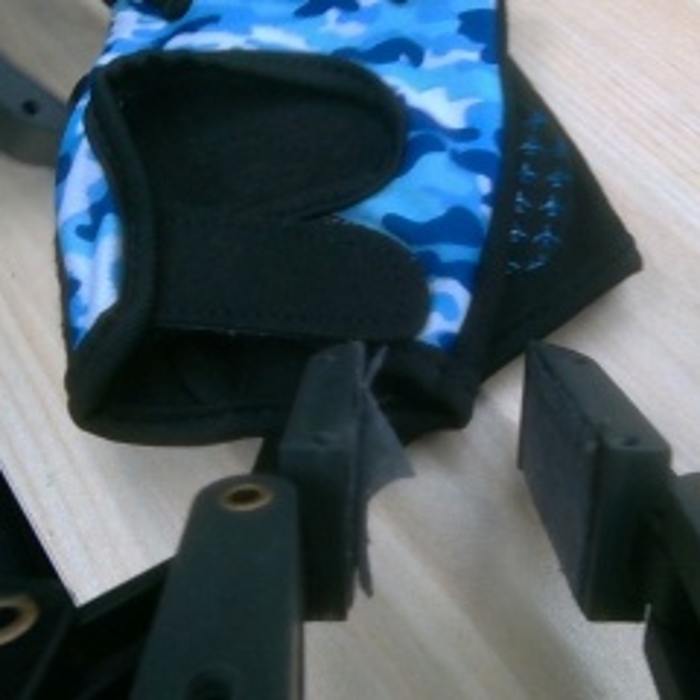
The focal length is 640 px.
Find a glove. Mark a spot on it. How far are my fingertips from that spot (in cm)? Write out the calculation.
Where the fingertips would meet: pixel (436, 386), depth ~ 11.2 cm
Glove: pixel (331, 191), depth ~ 11.3 cm
Ahead = object depth - fingertip depth = 11.3 - 11.2 = 0.1 cm
Right of the fingertips ~ -1.9 cm
Down from the fingertips ~ -3.5 cm
Straight-line distance = sqrt(ahead**2 + right**2 + down**2) = sqrt(0.1**2 + (-1.9)**2 + (-3.5)**2) = 4.0 cm
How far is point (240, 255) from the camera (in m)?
0.096
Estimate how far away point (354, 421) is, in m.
0.074
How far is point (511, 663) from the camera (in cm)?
10.5
